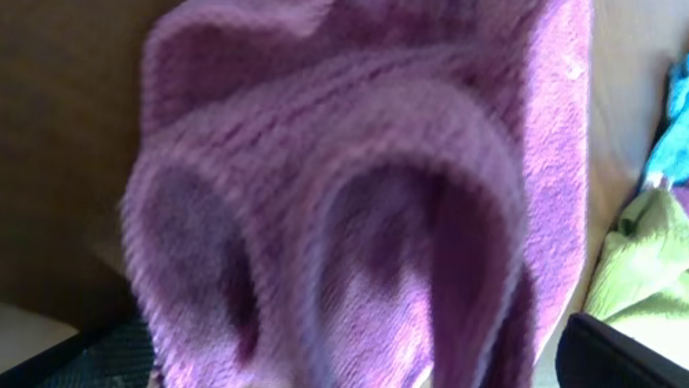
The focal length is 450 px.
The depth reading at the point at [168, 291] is 0.082 metres.
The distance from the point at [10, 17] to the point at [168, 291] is 0.051 metres.
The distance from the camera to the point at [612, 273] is 0.426 metres.
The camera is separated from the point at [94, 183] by 0.083 metres.
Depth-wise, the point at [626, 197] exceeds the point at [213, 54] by 0.383 metres.
